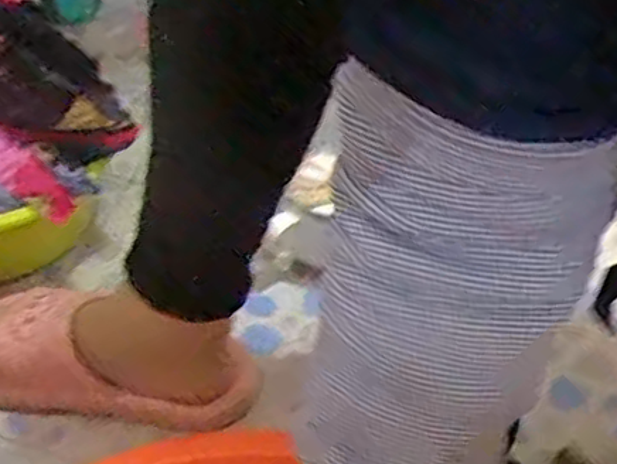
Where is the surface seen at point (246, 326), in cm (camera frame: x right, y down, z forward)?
(-5.2, 8.0, 68.6)

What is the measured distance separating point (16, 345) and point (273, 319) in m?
0.213

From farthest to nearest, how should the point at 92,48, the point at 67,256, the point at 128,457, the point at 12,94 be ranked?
the point at 92,48
the point at 67,256
the point at 12,94
the point at 128,457

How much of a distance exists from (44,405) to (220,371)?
134 mm

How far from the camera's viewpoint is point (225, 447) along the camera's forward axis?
46.7cm

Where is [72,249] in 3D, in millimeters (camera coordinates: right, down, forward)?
(-219, 16, 748)

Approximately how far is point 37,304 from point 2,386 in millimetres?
66

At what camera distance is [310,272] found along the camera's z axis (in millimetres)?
720

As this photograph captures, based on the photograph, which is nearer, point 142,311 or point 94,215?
point 142,311

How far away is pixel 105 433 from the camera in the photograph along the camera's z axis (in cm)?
60.5

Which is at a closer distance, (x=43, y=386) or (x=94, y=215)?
(x=43, y=386)

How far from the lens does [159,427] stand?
613 mm

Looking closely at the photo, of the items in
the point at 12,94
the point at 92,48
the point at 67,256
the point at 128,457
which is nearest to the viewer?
the point at 128,457

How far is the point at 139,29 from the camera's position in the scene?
0.975m

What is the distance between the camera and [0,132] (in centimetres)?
62.9

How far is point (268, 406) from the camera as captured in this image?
637 millimetres

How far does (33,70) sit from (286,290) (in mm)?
280

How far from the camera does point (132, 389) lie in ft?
2.021

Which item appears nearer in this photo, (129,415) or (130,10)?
(129,415)

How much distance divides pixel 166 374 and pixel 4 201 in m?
0.182

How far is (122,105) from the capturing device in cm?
65.1

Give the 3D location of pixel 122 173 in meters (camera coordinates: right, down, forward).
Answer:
(-0.183, -0.058, 0.790)
